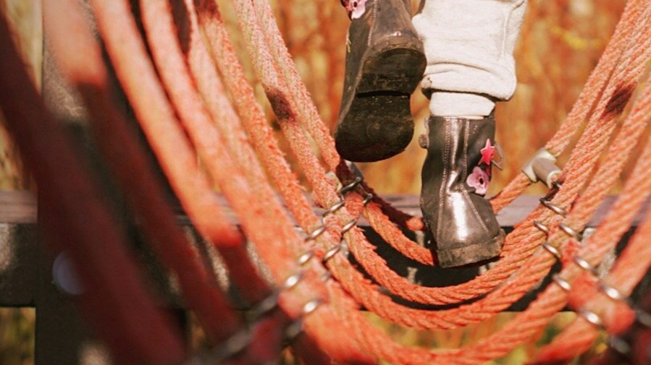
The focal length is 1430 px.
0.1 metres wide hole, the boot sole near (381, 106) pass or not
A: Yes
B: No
A
